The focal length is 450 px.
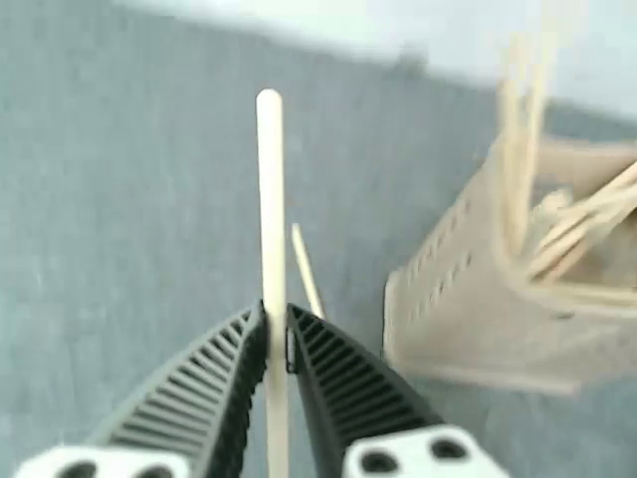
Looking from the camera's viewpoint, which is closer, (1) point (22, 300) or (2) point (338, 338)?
(2) point (338, 338)

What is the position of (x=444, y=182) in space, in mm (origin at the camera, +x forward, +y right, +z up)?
(364, 103, 46)

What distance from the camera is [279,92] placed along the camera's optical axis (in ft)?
1.229

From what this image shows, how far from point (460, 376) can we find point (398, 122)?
0.207 meters

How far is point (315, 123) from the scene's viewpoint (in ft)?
1.208

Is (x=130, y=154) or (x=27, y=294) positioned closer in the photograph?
(x=27, y=294)

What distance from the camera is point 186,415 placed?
3.29 inches

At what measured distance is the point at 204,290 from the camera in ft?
1.000

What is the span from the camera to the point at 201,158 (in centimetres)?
34.3

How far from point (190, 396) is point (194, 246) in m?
0.238

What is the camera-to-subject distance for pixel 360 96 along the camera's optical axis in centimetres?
38.5

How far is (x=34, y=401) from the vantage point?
10.47 inches

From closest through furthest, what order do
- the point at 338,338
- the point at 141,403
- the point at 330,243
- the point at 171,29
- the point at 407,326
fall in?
the point at 141,403
the point at 338,338
the point at 407,326
the point at 330,243
the point at 171,29

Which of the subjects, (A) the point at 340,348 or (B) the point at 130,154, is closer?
(A) the point at 340,348

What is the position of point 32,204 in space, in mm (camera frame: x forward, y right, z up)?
(313, -198, 24)

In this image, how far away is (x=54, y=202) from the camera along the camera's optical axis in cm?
31.6

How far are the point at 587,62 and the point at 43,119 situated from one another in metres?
0.463

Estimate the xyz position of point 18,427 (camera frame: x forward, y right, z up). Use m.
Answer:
(0.260, -0.173, -0.109)

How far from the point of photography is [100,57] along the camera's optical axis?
0.365 m

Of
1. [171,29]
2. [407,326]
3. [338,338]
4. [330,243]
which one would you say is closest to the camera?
[338,338]

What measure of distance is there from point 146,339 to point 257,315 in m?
0.198

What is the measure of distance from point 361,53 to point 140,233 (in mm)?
246

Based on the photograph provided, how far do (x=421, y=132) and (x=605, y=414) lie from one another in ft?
0.818
